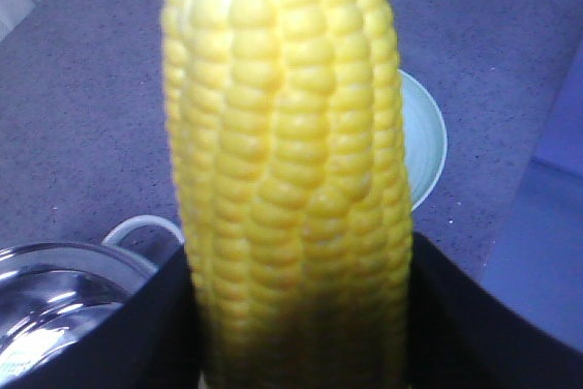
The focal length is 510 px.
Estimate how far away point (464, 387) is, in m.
0.08
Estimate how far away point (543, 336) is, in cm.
7.7
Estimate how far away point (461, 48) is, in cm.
55.9
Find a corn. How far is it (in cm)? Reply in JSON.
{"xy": [282, 85], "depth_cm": 7.9}
